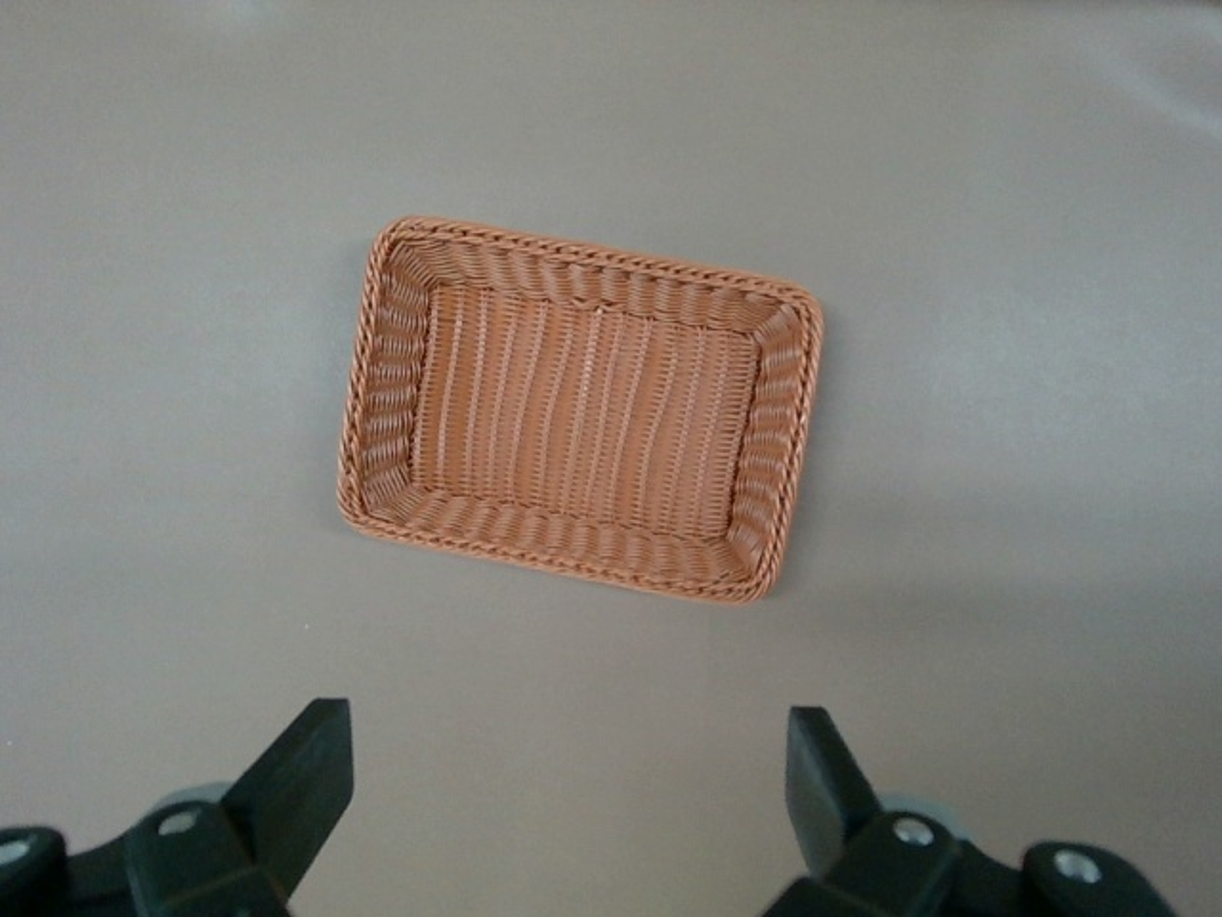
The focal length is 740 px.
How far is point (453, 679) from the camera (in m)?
0.63
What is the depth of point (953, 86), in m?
0.58
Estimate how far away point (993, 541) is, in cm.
60.7
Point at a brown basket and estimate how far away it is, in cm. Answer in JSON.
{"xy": [579, 409], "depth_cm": 61.5}
